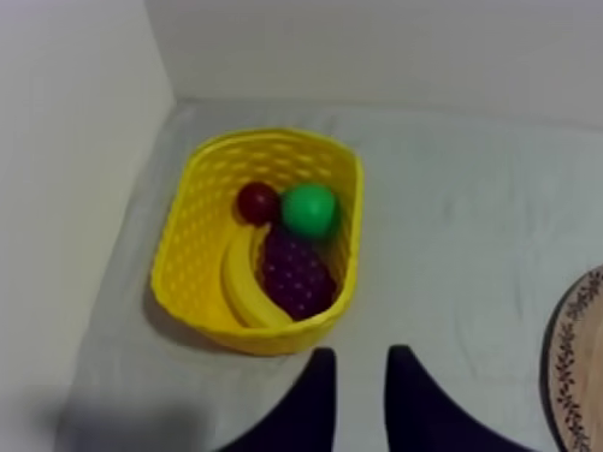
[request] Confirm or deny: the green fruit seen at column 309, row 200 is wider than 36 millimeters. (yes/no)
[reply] yes
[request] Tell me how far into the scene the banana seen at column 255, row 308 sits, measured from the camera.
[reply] About 464 millimeters from the camera.
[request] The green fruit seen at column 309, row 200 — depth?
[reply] I'd say 494 millimeters.
